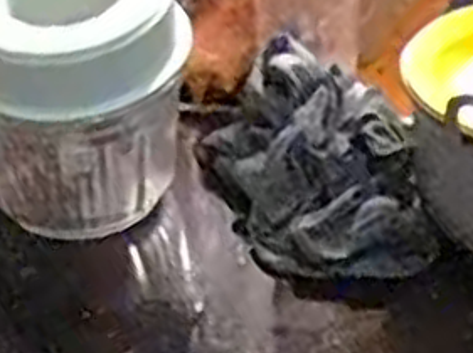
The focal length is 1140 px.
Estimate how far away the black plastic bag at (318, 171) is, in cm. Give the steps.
Edge pixels: (271, 38), (417, 274)
Real size ≈ 21.2 cm
Size in pixels = √((417 − 271)² + (274 − 38)²) = 278 px
Depth = focal length × real size / size in pixels = 1140 × 21.2 / 278 = 86.9 cm
